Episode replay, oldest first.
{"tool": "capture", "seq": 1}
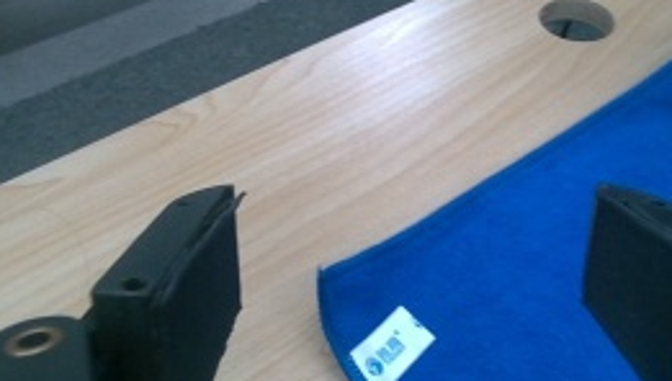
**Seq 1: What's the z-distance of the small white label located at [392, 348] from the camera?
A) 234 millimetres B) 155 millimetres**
A

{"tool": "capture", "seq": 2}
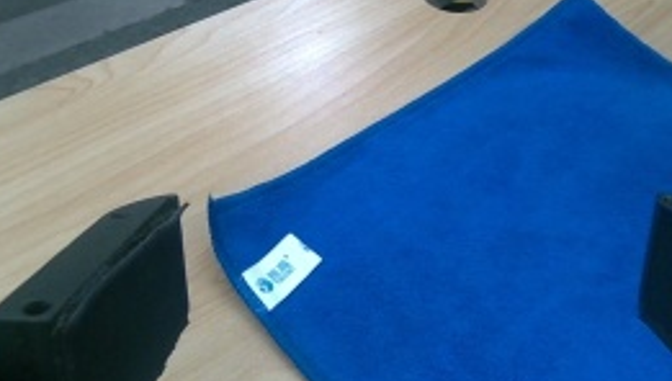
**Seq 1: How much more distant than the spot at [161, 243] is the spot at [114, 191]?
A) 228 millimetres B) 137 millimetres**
A

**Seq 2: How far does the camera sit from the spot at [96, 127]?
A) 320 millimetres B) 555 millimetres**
A

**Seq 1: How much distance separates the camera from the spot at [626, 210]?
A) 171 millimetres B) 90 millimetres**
B

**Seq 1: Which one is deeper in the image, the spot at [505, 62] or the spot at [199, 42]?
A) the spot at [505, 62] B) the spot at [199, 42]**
B

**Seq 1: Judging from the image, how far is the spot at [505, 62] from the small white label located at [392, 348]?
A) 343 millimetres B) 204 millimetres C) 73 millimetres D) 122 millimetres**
B

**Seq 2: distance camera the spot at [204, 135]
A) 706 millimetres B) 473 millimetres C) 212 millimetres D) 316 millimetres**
D

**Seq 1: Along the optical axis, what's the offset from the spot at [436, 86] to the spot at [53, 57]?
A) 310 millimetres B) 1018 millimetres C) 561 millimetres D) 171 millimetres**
B

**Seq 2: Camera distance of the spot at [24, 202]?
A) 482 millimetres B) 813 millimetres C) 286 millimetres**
C

